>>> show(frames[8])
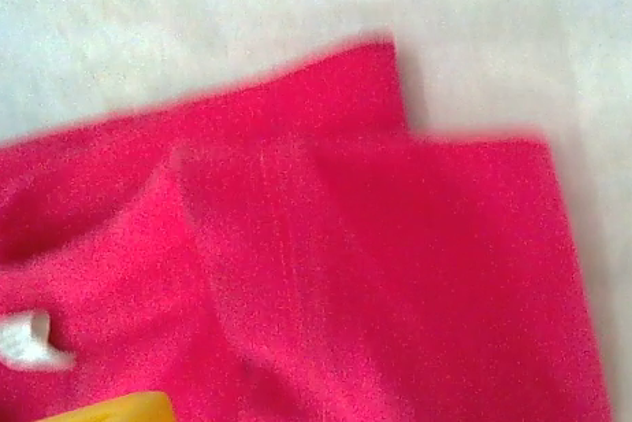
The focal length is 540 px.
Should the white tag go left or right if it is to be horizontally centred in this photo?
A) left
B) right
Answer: B) right
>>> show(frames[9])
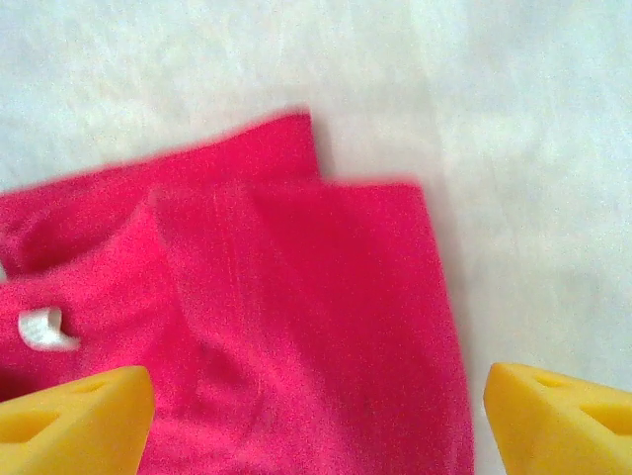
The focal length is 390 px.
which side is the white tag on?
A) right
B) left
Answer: B) left
